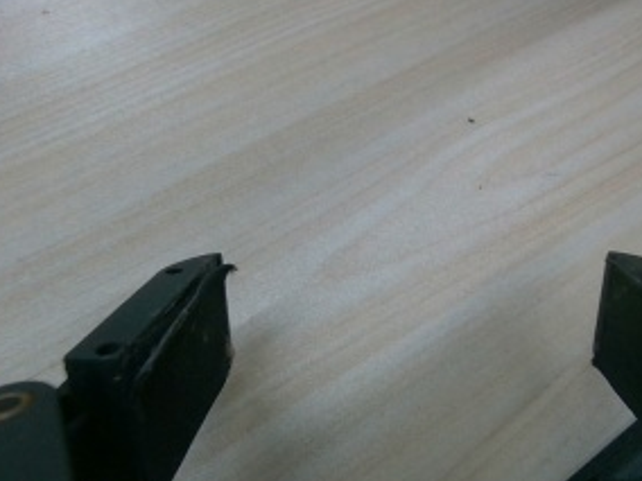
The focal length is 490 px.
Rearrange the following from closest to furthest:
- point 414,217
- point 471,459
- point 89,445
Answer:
point 89,445
point 471,459
point 414,217

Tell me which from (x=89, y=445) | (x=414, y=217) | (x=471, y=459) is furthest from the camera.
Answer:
(x=414, y=217)

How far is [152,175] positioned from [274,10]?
6.6 centimetres

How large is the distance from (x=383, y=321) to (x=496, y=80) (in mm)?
82

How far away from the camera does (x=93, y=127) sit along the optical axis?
14.0 centimetres

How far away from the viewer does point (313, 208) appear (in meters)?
0.128

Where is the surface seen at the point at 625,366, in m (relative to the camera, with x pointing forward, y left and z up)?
(0.079, -0.052, -0.022)

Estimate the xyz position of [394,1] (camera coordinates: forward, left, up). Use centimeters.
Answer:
(15.6, -2.4, 7.7)

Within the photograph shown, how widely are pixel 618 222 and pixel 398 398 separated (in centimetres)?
7.5

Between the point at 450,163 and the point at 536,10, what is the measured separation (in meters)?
0.068

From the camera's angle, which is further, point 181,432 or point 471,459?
point 471,459

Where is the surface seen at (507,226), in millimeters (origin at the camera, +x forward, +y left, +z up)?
(124, -49, 4)

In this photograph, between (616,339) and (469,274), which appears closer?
(616,339)

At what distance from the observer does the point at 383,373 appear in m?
0.110

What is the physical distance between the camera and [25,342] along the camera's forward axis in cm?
11.7

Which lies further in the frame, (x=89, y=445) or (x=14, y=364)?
(x=14, y=364)

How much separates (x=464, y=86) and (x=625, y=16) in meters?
0.065

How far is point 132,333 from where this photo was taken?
6.7 centimetres

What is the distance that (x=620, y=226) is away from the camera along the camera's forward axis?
0.401ft

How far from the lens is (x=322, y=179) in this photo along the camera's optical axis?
5.15 inches

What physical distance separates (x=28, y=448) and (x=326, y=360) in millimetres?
66

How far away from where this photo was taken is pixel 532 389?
0.107m

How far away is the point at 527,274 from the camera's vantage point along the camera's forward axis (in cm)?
11.8
